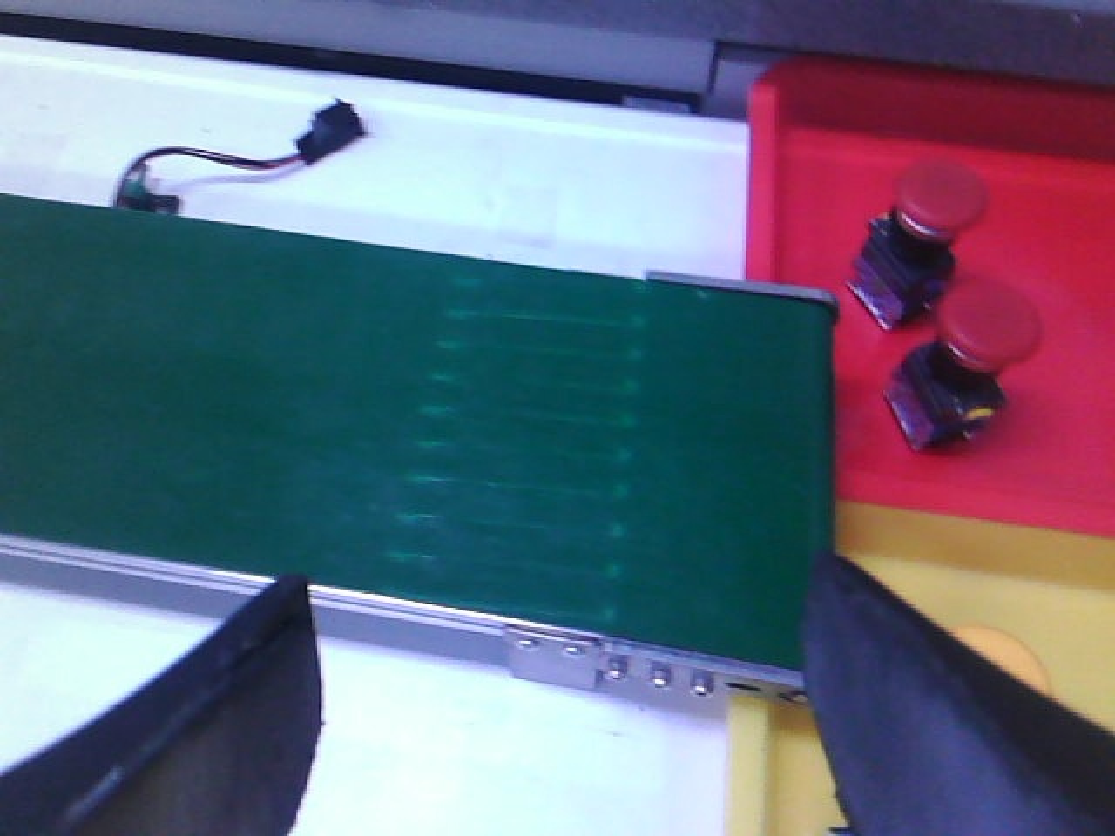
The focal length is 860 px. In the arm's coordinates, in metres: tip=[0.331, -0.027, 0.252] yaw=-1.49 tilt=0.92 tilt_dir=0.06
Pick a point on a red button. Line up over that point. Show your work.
Red button: at (988, 323)
Going straight down, the gripper lands at: (565, 805)
Offset right in the picture: about 0.167 m
Offset up in the picture: about 0.165 m
Picture right, in the arm's axes = (cos(yaw), sin(yaw)) = (cos(-1.49), sin(-1.49)) = (0.081, -0.997)
Picture up, in the arm's axes = (-sin(yaw), cos(yaw)) = (0.997, 0.081)
Move = offset right * picture right + offset up * picture up = 0.167 * (0.081, -0.997) + 0.165 * (0.997, 0.081) = (0.178, -0.153) m
New position = tip + move = (0.331, -0.027) + (0.178, -0.153) = (0.509, -0.180) m
Distance to move = sqrt(0.178^2 + (-0.153)^2) = 0.235 m
Lined up to begin with (within 0.02 m)? 0.235 >= 0.02, so no
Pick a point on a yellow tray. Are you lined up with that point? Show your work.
Yellow tray: at (1039, 584)
Going straight down, the gripper lands at: (565, 805)
Offset right in the picture: about 0.200 m
Offset up in the picture: about 0.089 m
Picture right, in the arm's axes = (cos(yaw), sin(yaw)) = (cos(-1.49), sin(-1.49)) = (0.081, -0.997)
Picture up, in the arm's axes = (-sin(yaw), cos(yaw)) = (0.997, 0.081)
Move = offset right * picture right + offset up * picture up = 0.200 * (0.081, -0.997) + 0.089 * (0.997, 0.081) = (0.105, -0.192) m
New position = tip + move = (0.331, -0.027) + (0.105, -0.192) = (0.436, -0.219) m
Distance to move = sqrt(0.105^2 + (-0.192)^2) = 0.219 m
Lined up (within 0.02 m)? 0.219 >= 0.02, so no
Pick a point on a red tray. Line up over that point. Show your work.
Red tray: at (838, 126)
Going straight down, the gripper lands at: (565, 805)
Offset right in the picture: about 0.163 m
Offset up in the picture: about 0.352 m
Picture right, in the arm's axes = (cos(yaw), sin(yaw)) = (cos(-1.49), sin(-1.49)) = (0.081, -0.997)
Picture up, in the arm's axes = (-sin(yaw), cos(yaw)) = (0.997, 0.081)
Move = offset right * picture right + offset up * picture up = 0.163 * (0.081, -0.997) + 0.352 * (0.997, 0.081) = (0.364, -0.134) m
New position = tip + move = (0.331, -0.027) + (0.364, -0.134) = (0.695, -0.161) m
Distance to move = sqrt(0.364^2 + (-0.134)^2) = 0.388 m
Lined up to begin with (within 0.02 m)? 0.388 >= 0.02, so no
